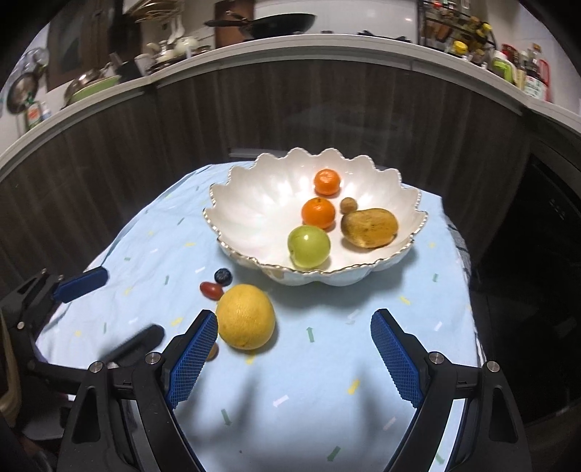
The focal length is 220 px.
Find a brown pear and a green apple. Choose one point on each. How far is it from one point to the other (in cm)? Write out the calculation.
Brown pear: pixel (369, 228), depth ≈ 25.3 cm
Green apple: pixel (309, 246), depth ≈ 23.1 cm
Difference across the image ≈ 7.7 cm
Depth difference = 25.3 - 23.1 = 2.2 cm
Total distance = √(difference across the image² + depth difference²) = √(7.7² + 2.2²) = 8.0 cm
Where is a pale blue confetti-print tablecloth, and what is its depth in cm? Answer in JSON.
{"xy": [327, 363], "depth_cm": 18.2}
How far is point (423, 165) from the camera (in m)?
0.536
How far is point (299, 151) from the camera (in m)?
0.373
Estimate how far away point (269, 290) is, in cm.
24.6
